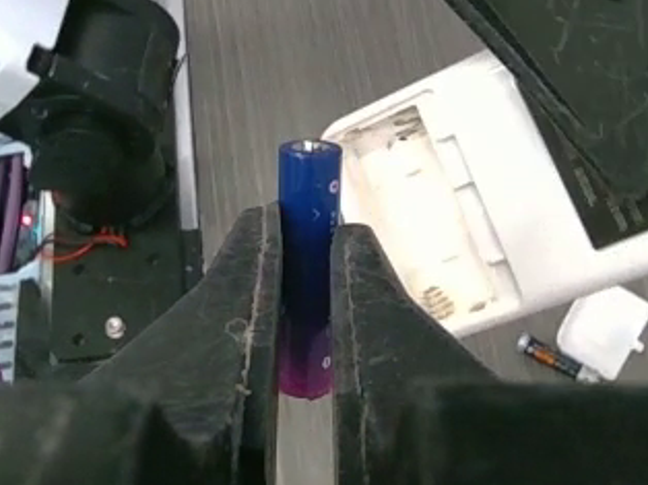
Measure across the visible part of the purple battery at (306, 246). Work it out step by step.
Actual size: about 3.8 cm
Edge pixels: (300, 396), (311, 141)
Size in pixels = sqrt((311 - 300)^2 + (396 - 141)^2) = 255 px
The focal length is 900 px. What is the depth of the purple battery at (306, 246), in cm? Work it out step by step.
Depth = focal length * actual size / size in pixels = 900 * 3.8 / 255 = 13.4 cm
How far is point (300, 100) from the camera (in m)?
0.55
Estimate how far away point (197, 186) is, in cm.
52.4
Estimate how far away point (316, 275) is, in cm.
12.8
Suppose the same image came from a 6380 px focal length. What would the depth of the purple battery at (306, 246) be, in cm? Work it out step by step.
Depth = focal length * actual size / size in pixels = 6380 * 3.8 / 255 = 95.1 cm
